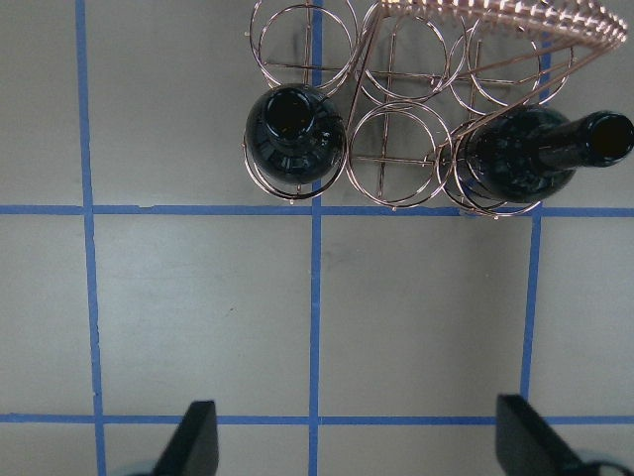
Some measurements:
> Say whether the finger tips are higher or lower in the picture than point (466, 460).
higher
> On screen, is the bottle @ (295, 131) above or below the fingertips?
above
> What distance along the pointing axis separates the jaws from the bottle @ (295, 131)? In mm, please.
84 mm
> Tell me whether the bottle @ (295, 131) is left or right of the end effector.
left
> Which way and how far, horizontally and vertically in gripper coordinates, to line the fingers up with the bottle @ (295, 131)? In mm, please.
left: 24 mm, then up: 106 mm
